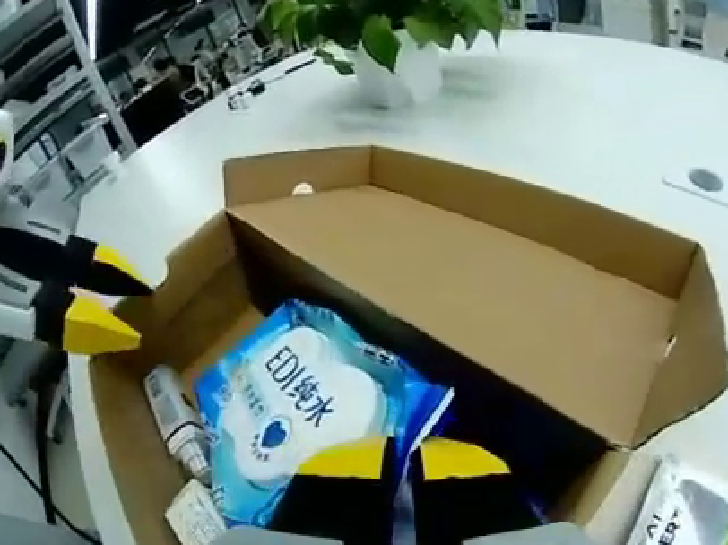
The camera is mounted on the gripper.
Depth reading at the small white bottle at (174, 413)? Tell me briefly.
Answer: About 0.227 metres from the camera.
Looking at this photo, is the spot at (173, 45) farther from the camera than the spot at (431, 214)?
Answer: Yes.
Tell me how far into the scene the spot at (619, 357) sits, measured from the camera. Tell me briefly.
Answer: Roughly 0.126 metres from the viewpoint.
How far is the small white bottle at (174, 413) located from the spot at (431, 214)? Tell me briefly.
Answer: It's about 0.240 metres.
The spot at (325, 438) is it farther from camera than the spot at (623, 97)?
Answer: No.
